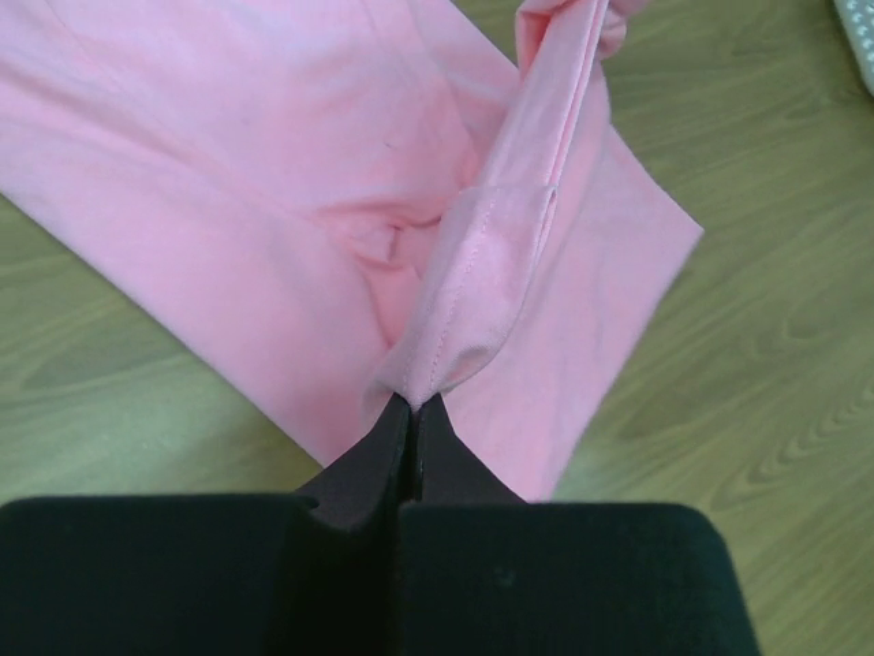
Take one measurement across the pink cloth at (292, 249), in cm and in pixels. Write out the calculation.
True size ≈ 34.3 cm
Edge pixels: (73, 249), (690, 249)
Apparent size = 690 - 73 = 617 px
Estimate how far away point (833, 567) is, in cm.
34.9
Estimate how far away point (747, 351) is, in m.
0.351
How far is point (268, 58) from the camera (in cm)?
27.2
